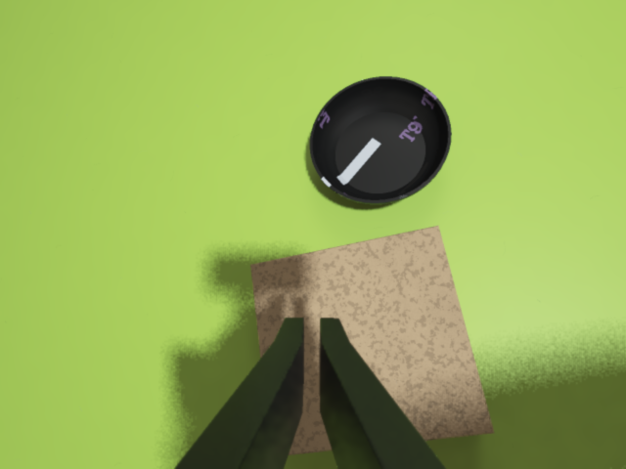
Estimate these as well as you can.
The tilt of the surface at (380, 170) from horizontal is 0 degrees.
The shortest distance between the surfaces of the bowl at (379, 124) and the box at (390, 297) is 2.1 cm.
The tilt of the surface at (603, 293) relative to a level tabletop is 0 degrees.
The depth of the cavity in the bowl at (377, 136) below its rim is 2.0 cm.
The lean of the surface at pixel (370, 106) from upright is 45 degrees.
